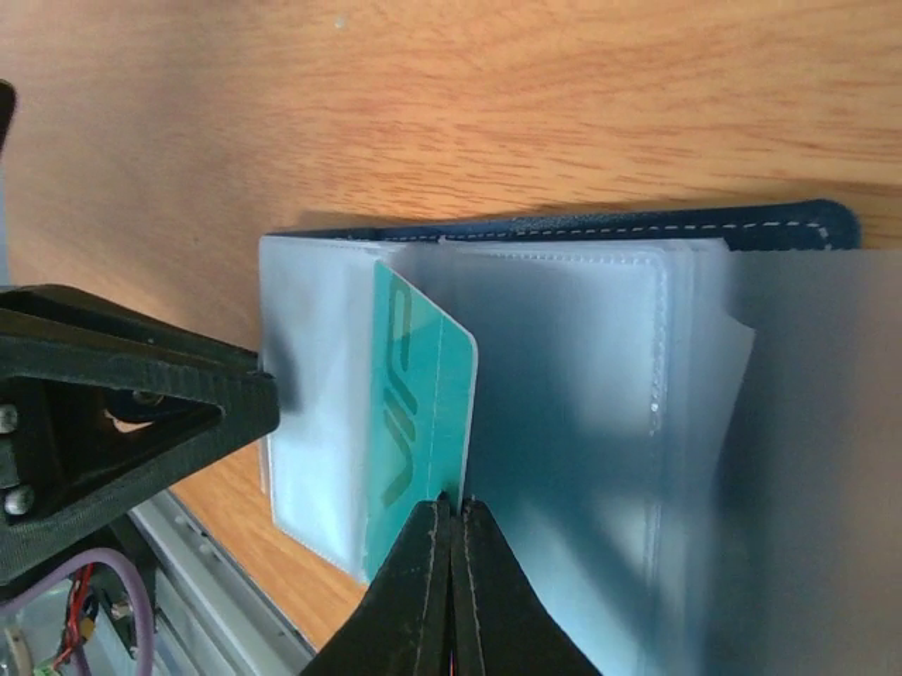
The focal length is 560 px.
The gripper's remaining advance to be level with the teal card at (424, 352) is 1.4in.
